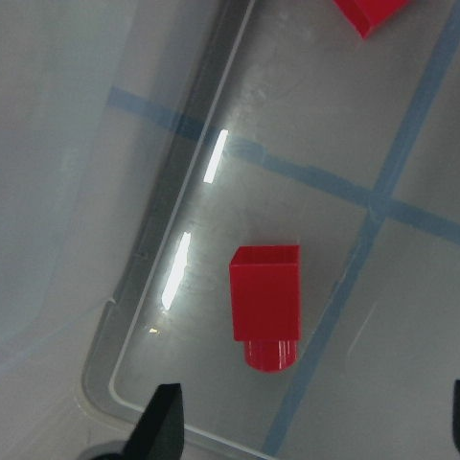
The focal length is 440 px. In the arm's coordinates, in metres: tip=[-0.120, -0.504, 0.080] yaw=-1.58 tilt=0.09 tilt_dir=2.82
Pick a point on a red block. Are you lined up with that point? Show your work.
Red block: at (264, 272)
Going straight down, the gripper lands at: (308, 311)
Offset right in the picture ≈ -0.020 m
Offset up in the picture ≈ 0.034 m
Picture right, in the arm's axes = (cos(yaw), sin(yaw)) = (cos(-1.58), sin(-1.58)) = (-0.009, -1.000)
Picture up, in the arm's axes = (-sin(yaw), cos(yaw)) = (1.000, -0.009)
Move = offset right × picture right + offset up × picture up = -0.020 × (-0.009, -1.000) + 0.034 × (1.000, -0.009) = (0.034, 0.020) m
New position = tip + move = (-0.120, -0.504) + (0.034, 0.020) = (-0.086, -0.484) m
Distance to move = √(0.034² + 0.020²) = 0.039 m
Lined up (within 0.02 m)? 0.039 ≥ 0.02, so no
